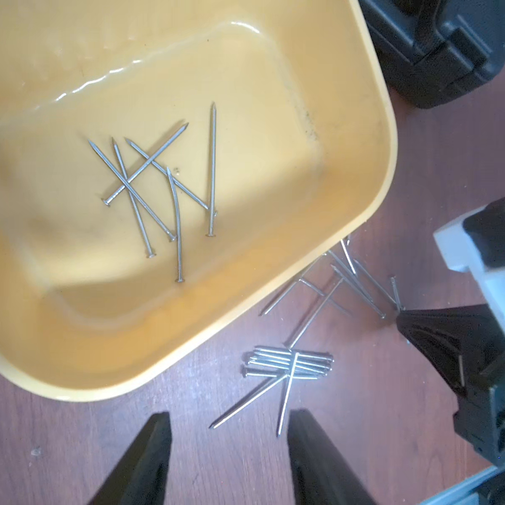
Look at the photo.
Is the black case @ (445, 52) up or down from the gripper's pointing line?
up
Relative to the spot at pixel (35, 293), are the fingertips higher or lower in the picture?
lower
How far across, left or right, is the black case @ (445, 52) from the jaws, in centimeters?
14.9 right
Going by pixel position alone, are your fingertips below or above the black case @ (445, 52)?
below
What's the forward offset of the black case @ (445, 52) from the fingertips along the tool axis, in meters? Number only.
0.173
